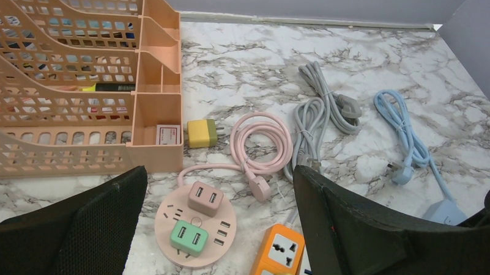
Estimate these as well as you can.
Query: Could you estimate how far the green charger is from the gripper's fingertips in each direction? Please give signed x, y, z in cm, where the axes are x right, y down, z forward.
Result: (-4.3, 9.4, 14.7)
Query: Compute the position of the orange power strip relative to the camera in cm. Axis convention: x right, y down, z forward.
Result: (6.1, 15.1, 34.8)
